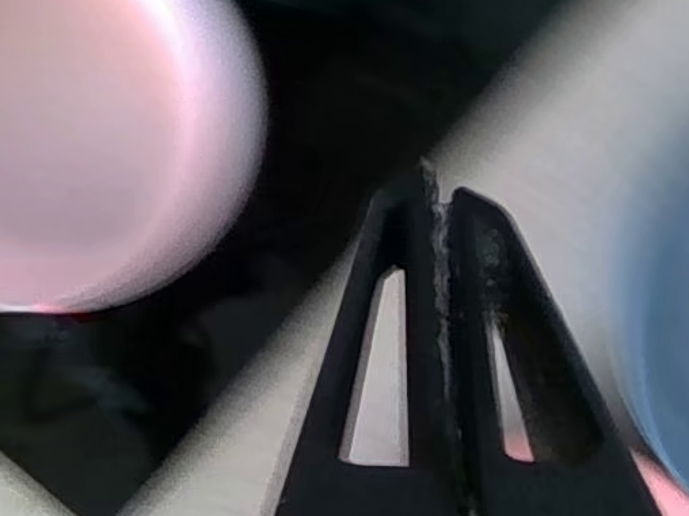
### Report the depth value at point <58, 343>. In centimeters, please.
32.1 cm or so.

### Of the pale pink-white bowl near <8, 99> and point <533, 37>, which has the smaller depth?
It looks like the pale pink-white bowl near <8, 99> is nearer.

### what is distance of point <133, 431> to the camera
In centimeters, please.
I'd say 32.9 cm.

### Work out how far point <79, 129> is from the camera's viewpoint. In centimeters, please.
The depth is 30.8 cm.

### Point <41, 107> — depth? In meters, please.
Maybe 0.305 m.

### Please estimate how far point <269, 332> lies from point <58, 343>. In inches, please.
Close to 3.0 in.

